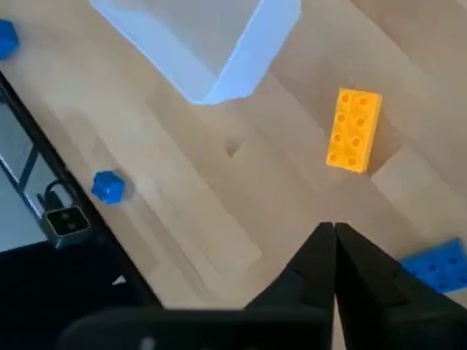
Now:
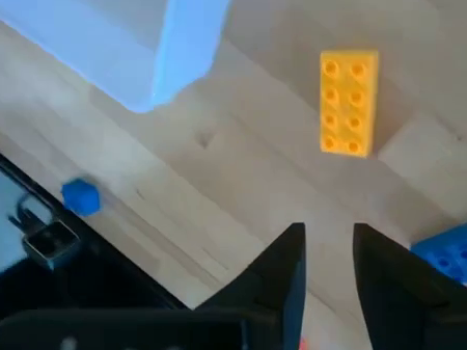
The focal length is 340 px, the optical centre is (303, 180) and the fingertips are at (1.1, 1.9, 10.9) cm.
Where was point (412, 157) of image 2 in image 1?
[398, 181]
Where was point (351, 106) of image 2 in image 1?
[355, 129]
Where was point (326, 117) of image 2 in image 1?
[335, 136]
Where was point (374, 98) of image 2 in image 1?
[373, 127]
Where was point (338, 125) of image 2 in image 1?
[343, 143]
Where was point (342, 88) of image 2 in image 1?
[351, 115]
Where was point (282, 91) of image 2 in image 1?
[303, 117]
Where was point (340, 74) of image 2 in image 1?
[351, 104]
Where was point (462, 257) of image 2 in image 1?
[429, 269]
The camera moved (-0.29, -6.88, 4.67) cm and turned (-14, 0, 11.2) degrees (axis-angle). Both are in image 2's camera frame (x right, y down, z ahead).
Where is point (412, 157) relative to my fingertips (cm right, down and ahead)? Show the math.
In image 1: (398, 181)
Lens distortion: small
With the camera's turn undone = (398, 181) rotated by (14, 0, -11.2) degrees = (391, 77)
Parallax in y = 77 − 157 = -80 px
Pixels from centre = 77 − 180 = -103 px
Depth = (focal length × move down − pixels from centre × move ahead) / parallax = (340 × (-6.88) − (-103) × 4.67) / (-80) = (-2339.2 − (-481.01)) / (-80) = -1858.19 / (-80) = 23.2 cm
Right of the camera = (x − centre x) × depth / focal length = (412 − 303) × 23.2 / 340 = 7.4 cm
Down from the camera = (y − centre y) × depth / focal length = (157 − 180) × 23.2 / 340 = -1.6 cm
Offset = (right, down, depth) − fingertips = (7.4, -1.6, 23.2) − (1.1, 1.9, 10.9) = (6.3, -3.5, 12.3) cm
Is that point where the fingertips would close? no
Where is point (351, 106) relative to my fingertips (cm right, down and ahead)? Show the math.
In image 1: (355, 129)
Lens distortion: small
With the camera's turn undone = (355, 129) rotated by (14, 0, -11.2) degrees = (339, 29)
Parallax in y = 29 − 106 = -77 px
Pixels from centre = 29 − 180 = -151 px
Depth = (focal length × move down − pixels from centre × move ahead) / parallax = (340 × (-6.88) − (-151) × 4.67) / (-77) = (-2339.2 − (-705.17)) / (-77) = -1634.03 / (-77) = 21.2 cm
Right of the camera = (x − centre x) × depth / focal length = (351 − 303) × 21.2 / 340 = 3.0 cm
Down from the camera = (y − centre y) × depth / focal length = (106 − 180) × 21.2 / 340 = -4.6 cm
Offset = (right, down, depth) − fingertips = (3.0, -4.6, 21.2) − (1.1, 1.9, 10.9) = (1.9, -6.5, 10.3) cm
Is that point where the fingertips would close? no
